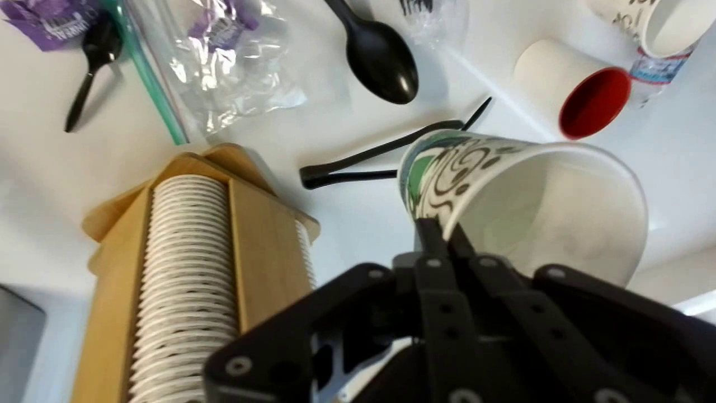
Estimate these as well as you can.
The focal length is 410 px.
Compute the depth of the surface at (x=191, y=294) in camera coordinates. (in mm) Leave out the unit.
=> 346
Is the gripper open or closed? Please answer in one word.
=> Closed
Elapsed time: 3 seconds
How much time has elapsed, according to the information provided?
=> The elapsed time is 3 seconds.
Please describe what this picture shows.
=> A black gripper holds a patterned paper cup above a white surface on which there are black plastic utensils, clear plastic bags, other cups and a wooden holder containing a white stack.
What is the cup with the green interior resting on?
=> Its interior is red, not green.
